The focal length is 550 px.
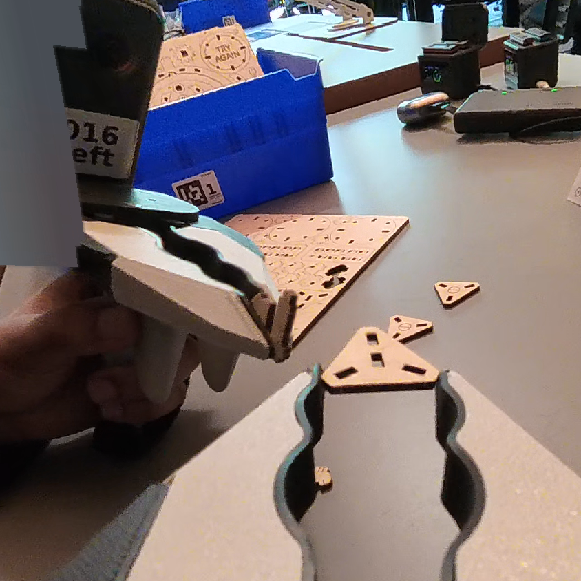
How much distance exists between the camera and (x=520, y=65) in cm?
68.7

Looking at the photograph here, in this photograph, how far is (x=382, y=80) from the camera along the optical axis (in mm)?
877

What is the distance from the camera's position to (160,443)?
0.974 feet

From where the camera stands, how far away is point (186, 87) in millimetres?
702

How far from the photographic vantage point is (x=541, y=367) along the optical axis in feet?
0.866

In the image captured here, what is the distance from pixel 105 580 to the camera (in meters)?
0.074

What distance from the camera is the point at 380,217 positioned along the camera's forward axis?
484 millimetres

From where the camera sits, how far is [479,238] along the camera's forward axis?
0.409m
